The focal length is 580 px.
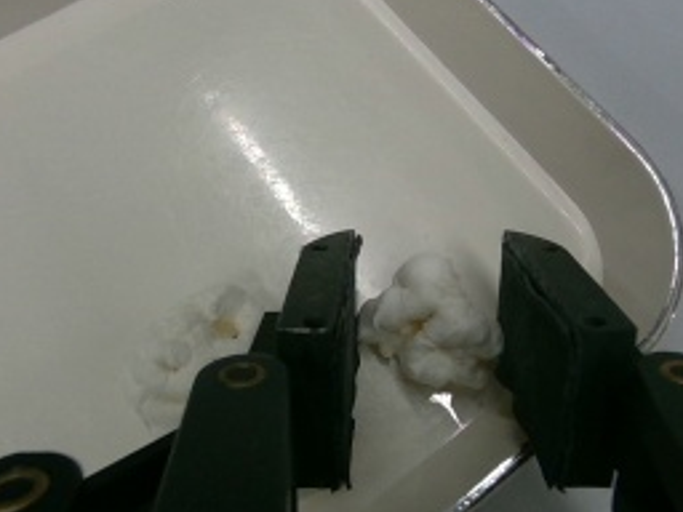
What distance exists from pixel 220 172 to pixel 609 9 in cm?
10.5

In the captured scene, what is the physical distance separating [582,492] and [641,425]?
0.047 metres

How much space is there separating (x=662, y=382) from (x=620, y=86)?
9.3 centimetres

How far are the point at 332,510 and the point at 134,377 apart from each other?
4.4cm

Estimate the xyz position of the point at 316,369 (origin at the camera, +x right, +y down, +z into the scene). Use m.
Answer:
(-0.003, 0.014, 0.073)

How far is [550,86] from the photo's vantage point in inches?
4.45

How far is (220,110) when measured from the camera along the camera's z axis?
13.2 centimetres

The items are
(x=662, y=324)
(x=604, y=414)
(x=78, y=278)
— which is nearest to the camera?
(x=604, y=414)

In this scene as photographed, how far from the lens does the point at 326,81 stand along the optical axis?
0.133 meters

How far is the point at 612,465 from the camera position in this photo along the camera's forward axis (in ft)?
0.233

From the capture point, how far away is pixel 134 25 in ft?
0.464

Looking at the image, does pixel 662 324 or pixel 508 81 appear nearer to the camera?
pixel 662 324

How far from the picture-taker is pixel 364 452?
0.104 meters

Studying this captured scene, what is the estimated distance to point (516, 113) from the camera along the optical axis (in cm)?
12.2

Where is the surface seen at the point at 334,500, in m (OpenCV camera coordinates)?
(-0.001, 0.042, 0.101)

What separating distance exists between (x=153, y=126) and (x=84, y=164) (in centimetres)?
1.7

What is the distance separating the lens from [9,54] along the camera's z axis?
140 mm

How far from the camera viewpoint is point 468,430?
10.4 centimetres

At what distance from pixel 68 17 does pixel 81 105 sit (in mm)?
27

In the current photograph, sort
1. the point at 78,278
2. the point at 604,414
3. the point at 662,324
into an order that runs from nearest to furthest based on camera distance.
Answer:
the point at 604,414, the point at 662,324, the point at 78,278

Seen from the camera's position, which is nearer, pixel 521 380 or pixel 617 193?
pixel 521 380

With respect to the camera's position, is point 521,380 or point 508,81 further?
point 508,81

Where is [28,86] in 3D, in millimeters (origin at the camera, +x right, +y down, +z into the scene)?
(-72, -39, 136)
